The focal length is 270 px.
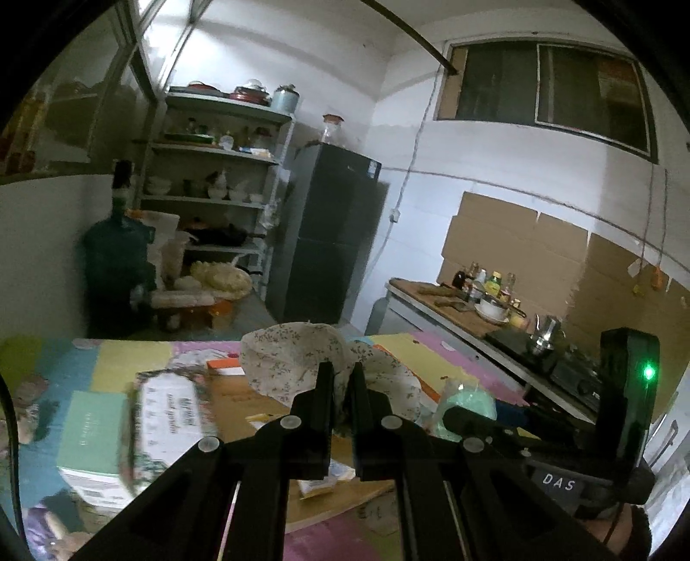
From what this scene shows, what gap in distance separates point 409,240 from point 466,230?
1.722ft

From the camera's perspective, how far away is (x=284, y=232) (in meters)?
2.075

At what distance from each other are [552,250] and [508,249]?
28.2cm

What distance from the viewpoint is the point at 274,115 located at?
5.115ft

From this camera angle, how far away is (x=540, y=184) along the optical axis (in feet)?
3.603

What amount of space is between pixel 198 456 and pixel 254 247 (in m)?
2.057

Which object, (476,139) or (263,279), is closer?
(476,139)

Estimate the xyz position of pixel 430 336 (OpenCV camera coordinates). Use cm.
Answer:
(22.6, 9.0, 65.2)

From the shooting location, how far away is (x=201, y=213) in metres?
1.780

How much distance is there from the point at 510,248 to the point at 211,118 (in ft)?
7.588

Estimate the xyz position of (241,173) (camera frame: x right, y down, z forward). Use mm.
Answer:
(-806, -1018, 1825)

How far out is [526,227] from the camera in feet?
3.912

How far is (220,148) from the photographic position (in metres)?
1.471

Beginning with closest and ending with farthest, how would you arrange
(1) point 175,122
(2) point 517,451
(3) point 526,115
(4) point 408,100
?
1. (2) point 517,451
2. (3) point 526,115
3. (1) point 175,122
4. (4) point 408,100

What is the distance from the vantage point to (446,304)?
1.182 metres

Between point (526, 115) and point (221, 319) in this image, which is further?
point (526, 115)

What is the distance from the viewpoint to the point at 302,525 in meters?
0.158

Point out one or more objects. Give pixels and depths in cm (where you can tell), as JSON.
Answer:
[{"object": "floral printed box", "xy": [172, 419], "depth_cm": 17.8}, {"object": "cream floral cloth", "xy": [297, 358], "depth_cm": 12.7}, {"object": "pale green box", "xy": [92, 431]}]
